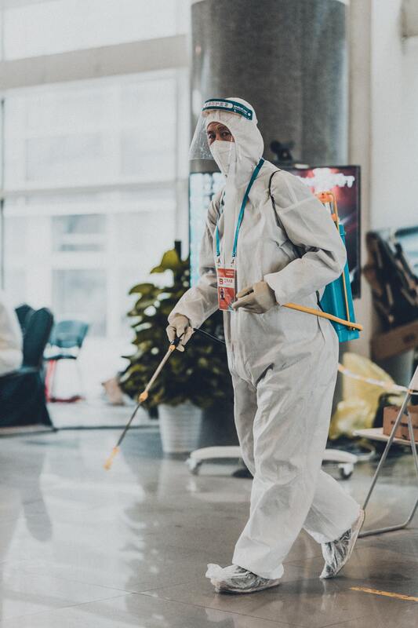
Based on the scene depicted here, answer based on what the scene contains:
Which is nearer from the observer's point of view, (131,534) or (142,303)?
(131,534)

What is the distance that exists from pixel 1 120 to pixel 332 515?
312 inches

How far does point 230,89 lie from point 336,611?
3.84 meters

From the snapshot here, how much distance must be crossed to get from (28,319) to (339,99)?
324cm

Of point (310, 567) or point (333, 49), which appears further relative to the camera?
point (333, 49)

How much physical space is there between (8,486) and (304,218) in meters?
2.65

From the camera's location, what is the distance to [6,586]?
10.2 feet

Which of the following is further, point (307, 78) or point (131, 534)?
point (307, 78)

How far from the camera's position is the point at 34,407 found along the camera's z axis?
23.6 feet

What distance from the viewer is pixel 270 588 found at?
3.10 meters

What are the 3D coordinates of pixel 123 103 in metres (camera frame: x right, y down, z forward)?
(-0.87, -2.13, 9.88)

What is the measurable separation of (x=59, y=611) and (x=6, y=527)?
124 cm

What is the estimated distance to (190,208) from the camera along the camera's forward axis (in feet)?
19.2

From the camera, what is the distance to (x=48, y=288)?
1075cm

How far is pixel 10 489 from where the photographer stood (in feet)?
16.0

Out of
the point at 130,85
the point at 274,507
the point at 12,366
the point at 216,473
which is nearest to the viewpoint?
the point at 274,507

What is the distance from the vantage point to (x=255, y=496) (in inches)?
119

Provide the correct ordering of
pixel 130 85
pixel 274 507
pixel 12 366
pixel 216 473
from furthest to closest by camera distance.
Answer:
pixel 130 85
pixel 12 366
pixel 216 473
pixel 274 507

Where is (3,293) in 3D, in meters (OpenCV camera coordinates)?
(-1.51, -0.15, 7.14)

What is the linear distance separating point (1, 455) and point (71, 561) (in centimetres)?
269

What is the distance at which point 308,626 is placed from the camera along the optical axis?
107 inches

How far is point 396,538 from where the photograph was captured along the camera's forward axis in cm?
385

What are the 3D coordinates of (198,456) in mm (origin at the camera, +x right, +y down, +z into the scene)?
(-62, 799, 5469)
